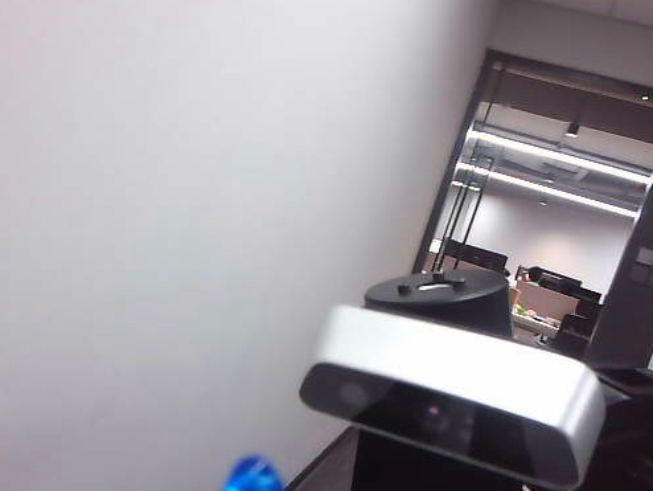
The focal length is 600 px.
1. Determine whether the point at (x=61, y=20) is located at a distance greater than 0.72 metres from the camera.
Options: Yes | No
No
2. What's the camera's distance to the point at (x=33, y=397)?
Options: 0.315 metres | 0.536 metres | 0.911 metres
0.536 metres
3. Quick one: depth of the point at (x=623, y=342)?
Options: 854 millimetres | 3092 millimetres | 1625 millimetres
1625 millimetres
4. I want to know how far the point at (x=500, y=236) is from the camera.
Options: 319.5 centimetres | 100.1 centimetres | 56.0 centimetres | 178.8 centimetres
178.8 centimetres
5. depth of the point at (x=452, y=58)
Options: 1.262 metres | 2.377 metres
1.262 metres
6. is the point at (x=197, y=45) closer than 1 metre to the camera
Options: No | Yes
Yes
